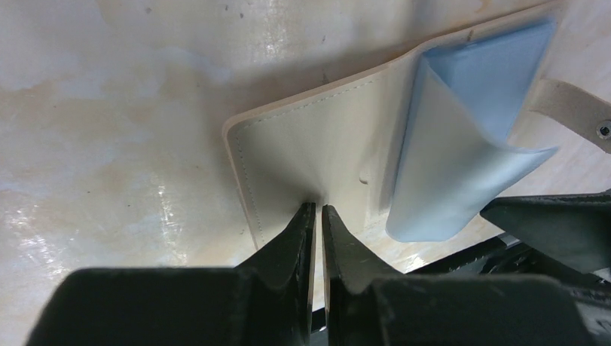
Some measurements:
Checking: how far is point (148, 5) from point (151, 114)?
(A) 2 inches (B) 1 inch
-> B
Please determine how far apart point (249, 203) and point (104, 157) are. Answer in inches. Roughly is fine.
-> 2 inches.
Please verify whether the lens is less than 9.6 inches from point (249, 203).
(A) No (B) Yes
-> B
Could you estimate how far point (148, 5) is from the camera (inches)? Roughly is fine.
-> 3 inches.
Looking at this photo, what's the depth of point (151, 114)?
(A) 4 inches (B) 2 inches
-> A
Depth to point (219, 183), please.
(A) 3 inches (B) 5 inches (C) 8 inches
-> B
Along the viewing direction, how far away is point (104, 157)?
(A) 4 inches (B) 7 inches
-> A
